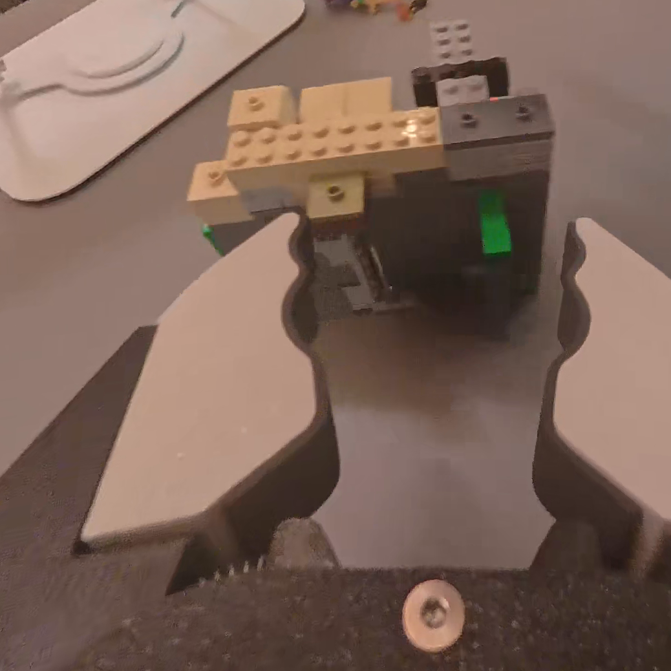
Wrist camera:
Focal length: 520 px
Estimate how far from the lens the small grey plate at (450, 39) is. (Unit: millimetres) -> It's 178mm away.
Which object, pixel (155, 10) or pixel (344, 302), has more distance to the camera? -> Pixel (155, 10) is deeper.
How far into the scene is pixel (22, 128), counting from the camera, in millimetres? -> About 355mm.
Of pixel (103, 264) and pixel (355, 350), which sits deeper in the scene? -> That would be pixel (103, 264).
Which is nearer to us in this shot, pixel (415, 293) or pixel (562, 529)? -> pixel (562, 529)
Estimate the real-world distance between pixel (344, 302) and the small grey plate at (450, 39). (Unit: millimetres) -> Roughly 113mm.
